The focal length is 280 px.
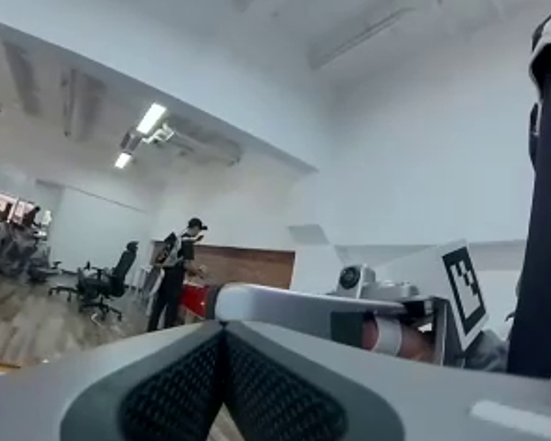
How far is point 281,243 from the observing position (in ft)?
10.223

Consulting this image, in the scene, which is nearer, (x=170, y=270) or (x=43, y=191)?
(x=170, y=270)

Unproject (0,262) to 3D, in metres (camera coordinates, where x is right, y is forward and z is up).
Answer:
(-4.341, 3.237, -0.834)

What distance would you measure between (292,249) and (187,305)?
4.696ft

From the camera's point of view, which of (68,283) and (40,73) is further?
(68,283)

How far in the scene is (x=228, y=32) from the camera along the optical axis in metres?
1.971

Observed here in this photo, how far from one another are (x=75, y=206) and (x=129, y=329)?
3387mm

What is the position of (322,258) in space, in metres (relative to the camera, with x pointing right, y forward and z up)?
(0.411, 2.507, -0.336)

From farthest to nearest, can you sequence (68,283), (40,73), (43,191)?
(43,191)
(68,283)
(40,73)

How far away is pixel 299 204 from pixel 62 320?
3033mm

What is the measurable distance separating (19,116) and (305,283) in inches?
274.58

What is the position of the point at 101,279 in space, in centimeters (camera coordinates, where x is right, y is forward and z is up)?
(-257.0, 371.7, -95.8)

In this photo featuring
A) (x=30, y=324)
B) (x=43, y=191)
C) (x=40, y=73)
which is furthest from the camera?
(x=43, y=191)

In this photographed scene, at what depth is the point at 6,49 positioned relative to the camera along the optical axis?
2568 mm

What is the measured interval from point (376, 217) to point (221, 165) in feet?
10.030

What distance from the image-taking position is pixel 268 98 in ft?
7.118

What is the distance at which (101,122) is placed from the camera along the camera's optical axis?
473.2cm

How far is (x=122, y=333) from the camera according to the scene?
121.85 inches

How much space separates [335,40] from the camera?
2304 mm

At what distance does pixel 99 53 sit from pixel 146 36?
37.3cm

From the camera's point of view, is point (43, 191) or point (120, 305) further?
point (43, 191)

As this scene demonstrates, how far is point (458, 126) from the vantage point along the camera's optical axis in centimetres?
180.9

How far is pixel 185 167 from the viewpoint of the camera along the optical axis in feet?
18.743
